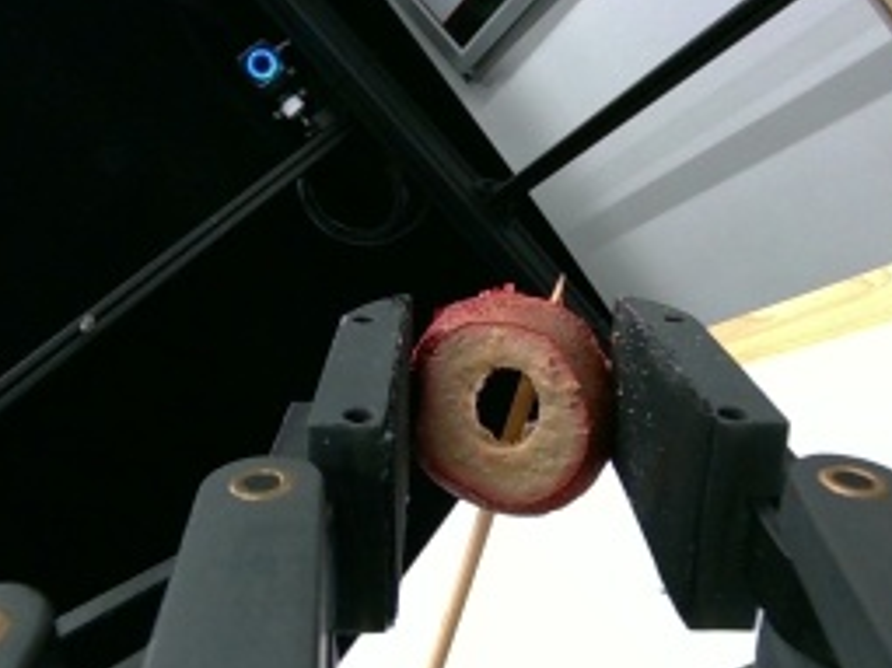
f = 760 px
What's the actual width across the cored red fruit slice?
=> 2.7 cm
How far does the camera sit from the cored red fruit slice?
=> 10.4 cm
